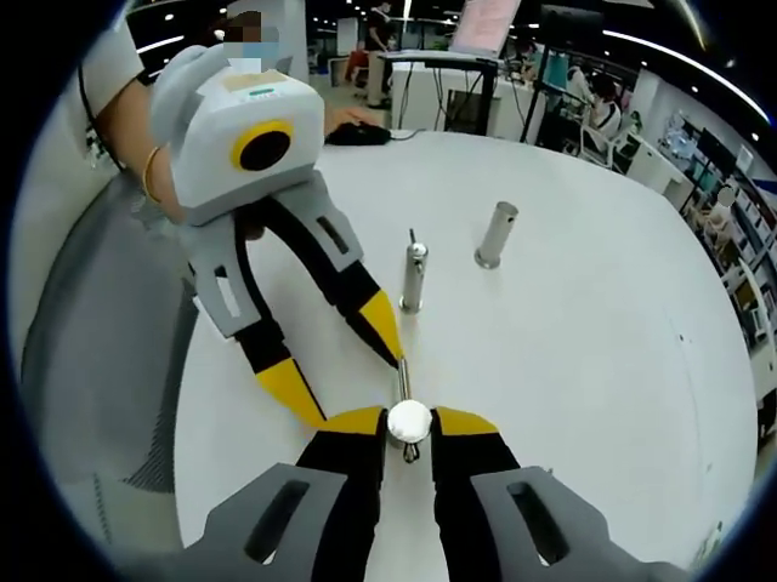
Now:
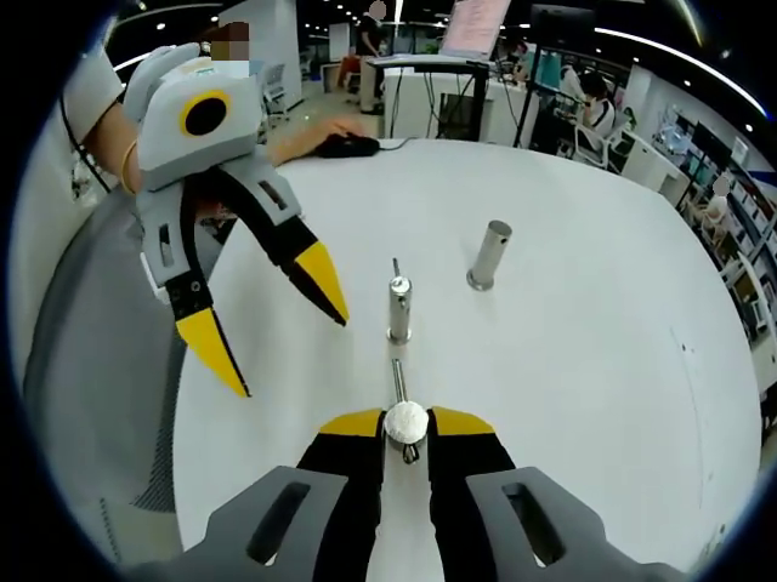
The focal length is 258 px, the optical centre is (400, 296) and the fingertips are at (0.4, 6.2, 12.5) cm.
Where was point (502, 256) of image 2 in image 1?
[508, 235]
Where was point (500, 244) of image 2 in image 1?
[507, 223]
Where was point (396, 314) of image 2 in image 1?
[410, 280]
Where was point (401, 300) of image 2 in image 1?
[417, 263]
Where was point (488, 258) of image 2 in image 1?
[495, 237]
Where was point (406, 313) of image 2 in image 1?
[420, 279]
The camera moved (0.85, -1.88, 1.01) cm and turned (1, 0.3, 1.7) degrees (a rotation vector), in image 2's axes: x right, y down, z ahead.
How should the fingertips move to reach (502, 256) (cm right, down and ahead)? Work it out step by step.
Match in image 1: (508, 235)
Lens distortion: too large to triangulate
Estimated depth ≈ 19.4 cm
Right of the camera ≈ 8.2 cm
Down from the camera ≈ -3.3 cm
Offset = (right, down, depth) - fingertips = (8.2, -3.3, 19.4) - (0.4, 6.2, 12.5) = (7.8, -9.5, 6.9) cm
Would closing now pinch that exact spot? no
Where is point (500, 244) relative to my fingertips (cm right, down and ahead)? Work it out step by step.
Match in image 1: (507, 223)
Lens distortion: too large to triangulate
Estimated depth ≈ 18.0 cm
Right of the camera ≈ 7.5 cm
Down from the camera ≈ -3.9 cm
Offset = (right, down, depth) - fingertips = (7.5, -3.9, 18.0) - (0.4, 6.2, 12.5) = (7.1, -10.1, 5.5) cm
Would closing now pinch that exact spot? no
